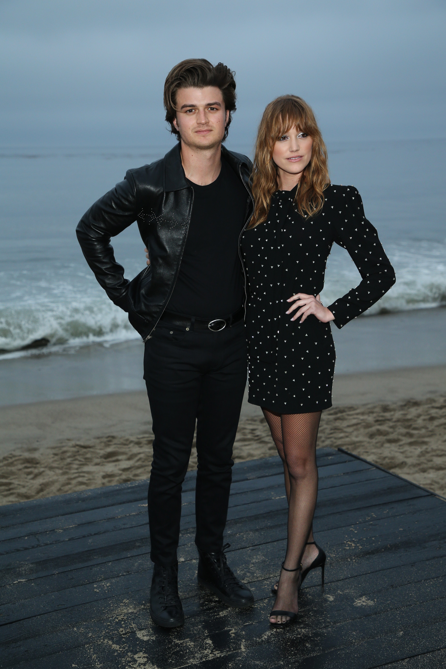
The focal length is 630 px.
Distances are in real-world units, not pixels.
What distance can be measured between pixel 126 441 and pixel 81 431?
22.2 inches

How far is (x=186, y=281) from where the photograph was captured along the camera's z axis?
2.51 m

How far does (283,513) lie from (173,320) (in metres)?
1.39

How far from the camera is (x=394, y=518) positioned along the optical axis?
10.6 feet

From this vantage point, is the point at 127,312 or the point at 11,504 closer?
the point at 127,312

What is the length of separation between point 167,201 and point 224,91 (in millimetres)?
495

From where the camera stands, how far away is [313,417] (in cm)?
248

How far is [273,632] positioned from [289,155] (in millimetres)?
1824

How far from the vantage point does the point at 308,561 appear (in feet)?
8.79

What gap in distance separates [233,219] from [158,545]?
138 centimetres

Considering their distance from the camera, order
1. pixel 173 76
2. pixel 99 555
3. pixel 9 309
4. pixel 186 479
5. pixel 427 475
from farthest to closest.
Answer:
pixel 9 309 > pixel 427 475 > pixel 186 479 > pixel 99 555 > pixel 173 76

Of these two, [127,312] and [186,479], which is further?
[186,479]

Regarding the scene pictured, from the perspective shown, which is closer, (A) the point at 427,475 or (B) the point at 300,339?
(B) the point at 300,339

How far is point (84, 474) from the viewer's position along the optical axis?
5172mm

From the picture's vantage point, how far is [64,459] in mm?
5512

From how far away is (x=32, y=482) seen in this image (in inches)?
199

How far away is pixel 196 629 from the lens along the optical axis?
8.10 ft

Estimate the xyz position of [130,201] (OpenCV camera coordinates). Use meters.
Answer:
(-0.36, -0.52, 2.48)

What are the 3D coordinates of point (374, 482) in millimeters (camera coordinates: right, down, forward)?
(872, 853, 3645)

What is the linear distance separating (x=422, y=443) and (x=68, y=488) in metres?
3.09

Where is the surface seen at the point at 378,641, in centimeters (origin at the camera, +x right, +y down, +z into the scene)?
(58, 115, 236)

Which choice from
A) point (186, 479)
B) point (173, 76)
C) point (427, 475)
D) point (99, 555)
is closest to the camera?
point (173, 76)

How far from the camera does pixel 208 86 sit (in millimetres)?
2410
